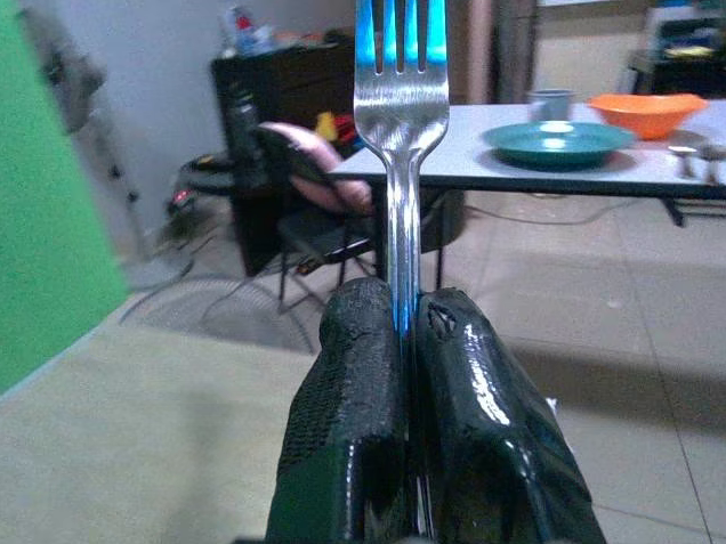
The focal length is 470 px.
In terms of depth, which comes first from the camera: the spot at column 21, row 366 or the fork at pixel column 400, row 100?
The fork at pixel column 400, row 100
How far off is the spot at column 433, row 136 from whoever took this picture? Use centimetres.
11.3 centimetres
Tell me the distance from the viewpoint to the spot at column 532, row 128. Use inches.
31.5 inches
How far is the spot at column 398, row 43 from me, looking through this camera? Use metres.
0.122 metres
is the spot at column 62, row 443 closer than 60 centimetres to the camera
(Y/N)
Y
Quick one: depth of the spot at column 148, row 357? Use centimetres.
39.6 centimetres
